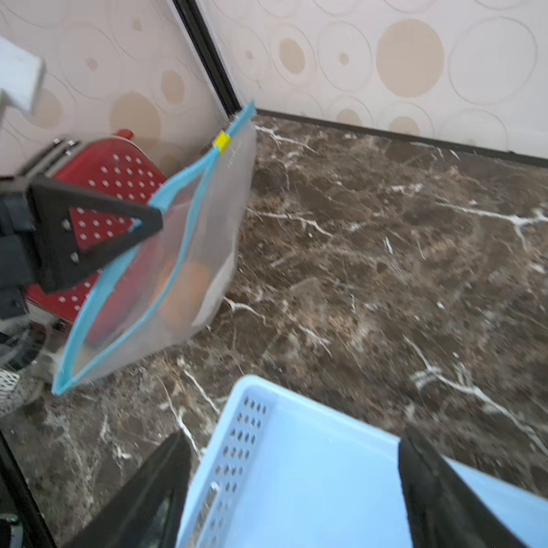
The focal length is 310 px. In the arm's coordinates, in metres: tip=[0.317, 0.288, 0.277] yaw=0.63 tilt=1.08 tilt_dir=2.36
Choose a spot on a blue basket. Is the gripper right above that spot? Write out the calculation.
Blue basket: at (295, 480)
Spot straight below the gripper: (368, 481)
Error right in the image ≈ -0.075 m
Error up in the image ≈ 0.000 m
Image right, in the arm's axes = (cos(yaw), sin(yaw)) = (cos(0.63), sin(0.63)) = (0.808, 0.589)
Image up, in the arm's axes = (-sin(yaw), cos(yaw)) = (-0.589, 0.808)
Move = error right · image right + error up · image up = -0.075 · (0.808, 0.589) + 0.000 · (-0.589, 0.808) = (-0.061, -0.044) m
New position = tip + move = (0.317, 0.288) + (-0.061, -0.044) = (0.256, 0.244) m
Distance to move = √((-0.061)² + (-0.044)²) = 0.075 m
Lined up (within 0.02 m)? 0.075 ≥ 0.02, so no
